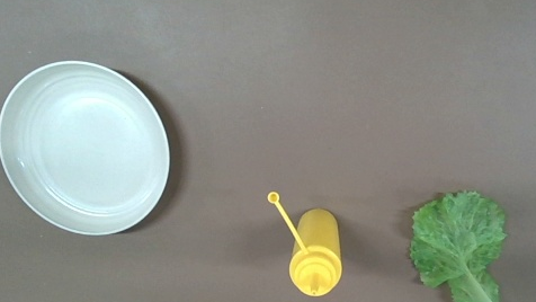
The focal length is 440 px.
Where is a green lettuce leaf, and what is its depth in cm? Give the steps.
Location: (457, 229)
Edge pixels: (414, 263), (497, 257)
Apparent size = √((497 - 414)² + (263 - 257)²) = 83 px
True size ≈ 10.0 cm
Depth = focal length · true size / apparent size = 440 · 10.0 / 83 = 53.0 cm
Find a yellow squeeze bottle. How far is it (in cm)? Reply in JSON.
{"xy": [315, 266], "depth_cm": 38.3}
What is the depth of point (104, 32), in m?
0.484
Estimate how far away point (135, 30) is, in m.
0.483
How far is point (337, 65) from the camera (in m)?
0.485
